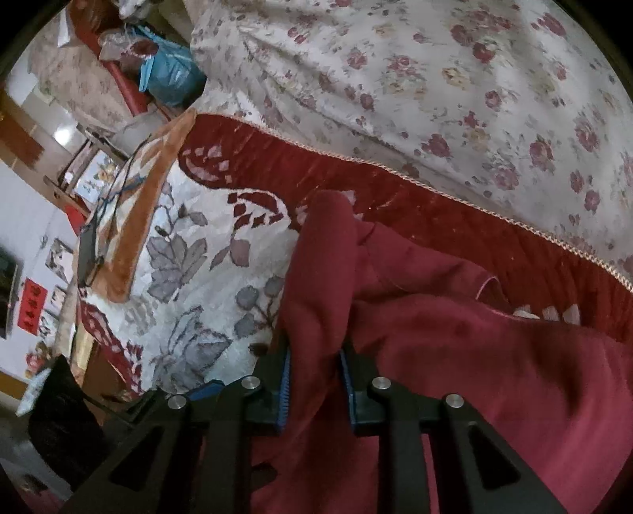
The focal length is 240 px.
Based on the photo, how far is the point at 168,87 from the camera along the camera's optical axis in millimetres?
528

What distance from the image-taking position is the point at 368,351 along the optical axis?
0.14m

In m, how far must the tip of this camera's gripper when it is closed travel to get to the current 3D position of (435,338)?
0.07

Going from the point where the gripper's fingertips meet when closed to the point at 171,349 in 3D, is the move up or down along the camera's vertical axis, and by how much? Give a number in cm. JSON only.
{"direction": "down", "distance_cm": 5.8}

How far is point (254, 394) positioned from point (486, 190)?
261 mm

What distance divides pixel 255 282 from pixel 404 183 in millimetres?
200

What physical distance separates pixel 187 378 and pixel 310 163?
31.5 centimetres

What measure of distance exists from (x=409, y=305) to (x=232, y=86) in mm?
536

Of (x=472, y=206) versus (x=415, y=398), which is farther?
(x=472, y=206)

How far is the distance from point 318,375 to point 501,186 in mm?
237

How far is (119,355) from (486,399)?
0.50 metres

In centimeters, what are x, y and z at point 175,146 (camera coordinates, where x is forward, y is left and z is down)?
(33.8, 24.4, -22.5)

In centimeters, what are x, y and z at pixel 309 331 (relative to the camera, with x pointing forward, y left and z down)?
(10.4, 0.1, 2.6)

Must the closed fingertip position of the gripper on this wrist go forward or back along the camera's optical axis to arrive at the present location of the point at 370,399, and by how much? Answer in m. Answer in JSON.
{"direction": "back", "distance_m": 0.056}

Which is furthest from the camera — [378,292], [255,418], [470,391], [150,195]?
[150,195]

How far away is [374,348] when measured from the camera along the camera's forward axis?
13.5cm

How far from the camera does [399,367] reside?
124 mm

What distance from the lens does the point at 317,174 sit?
1.021 ft

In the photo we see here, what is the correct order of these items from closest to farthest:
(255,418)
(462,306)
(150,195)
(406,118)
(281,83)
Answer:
(255,418) → (462,306) → (406,118) → (281,83) → (150,195)

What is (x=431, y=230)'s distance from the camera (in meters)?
0.21

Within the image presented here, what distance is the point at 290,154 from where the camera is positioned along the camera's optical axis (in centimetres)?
33.9

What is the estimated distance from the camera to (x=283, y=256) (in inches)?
9.48

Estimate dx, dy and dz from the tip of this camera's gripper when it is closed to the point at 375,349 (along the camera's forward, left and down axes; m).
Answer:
(0.005, -0.035, 0.009)

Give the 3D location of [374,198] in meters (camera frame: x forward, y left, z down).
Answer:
(0.253, -0.068, -0.082)

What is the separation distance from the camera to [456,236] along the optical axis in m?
0.20

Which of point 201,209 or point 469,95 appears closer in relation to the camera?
point 469,95

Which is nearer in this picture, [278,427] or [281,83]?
[278,427]
